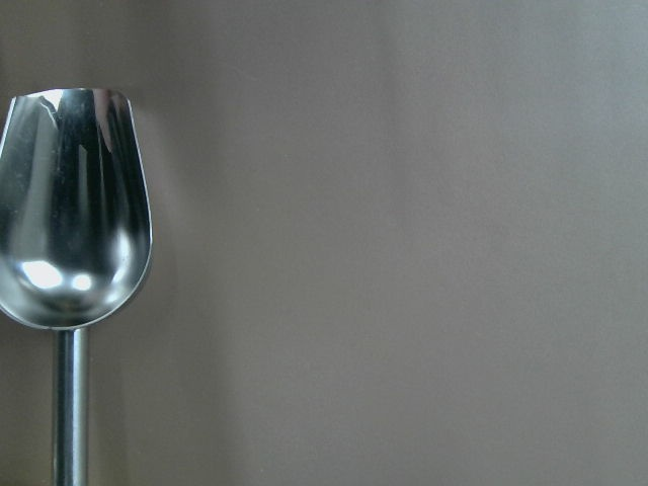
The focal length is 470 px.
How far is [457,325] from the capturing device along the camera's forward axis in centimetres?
31.7

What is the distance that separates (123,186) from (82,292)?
0.219 feet

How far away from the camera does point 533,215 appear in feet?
1.026

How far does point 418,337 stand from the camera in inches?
12.45

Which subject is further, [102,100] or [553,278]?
[553,278]

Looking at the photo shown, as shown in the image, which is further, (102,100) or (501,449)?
(501,449)

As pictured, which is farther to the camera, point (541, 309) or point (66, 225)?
point (541, 309)

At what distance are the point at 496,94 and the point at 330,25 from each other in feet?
0.382

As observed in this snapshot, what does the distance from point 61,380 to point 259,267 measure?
5.13 inches

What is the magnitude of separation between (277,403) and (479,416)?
13.8 cm

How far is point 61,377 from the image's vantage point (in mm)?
264

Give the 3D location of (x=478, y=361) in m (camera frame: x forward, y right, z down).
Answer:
(0.319, 0.104, 0.082)

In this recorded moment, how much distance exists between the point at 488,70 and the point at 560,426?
24.8 cm

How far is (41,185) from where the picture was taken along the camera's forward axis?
27.6 centimetres

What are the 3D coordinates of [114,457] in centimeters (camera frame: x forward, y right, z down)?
(31.5, -14.2, 14.5)

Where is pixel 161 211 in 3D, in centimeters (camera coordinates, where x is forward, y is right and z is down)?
(30.5, -10.7, -2.0)

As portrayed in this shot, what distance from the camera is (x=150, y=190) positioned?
0.998 ft

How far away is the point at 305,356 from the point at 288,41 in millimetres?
207

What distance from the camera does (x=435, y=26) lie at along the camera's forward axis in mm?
301

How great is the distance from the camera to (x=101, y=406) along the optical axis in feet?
1.024

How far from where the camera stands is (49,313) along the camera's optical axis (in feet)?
0.869
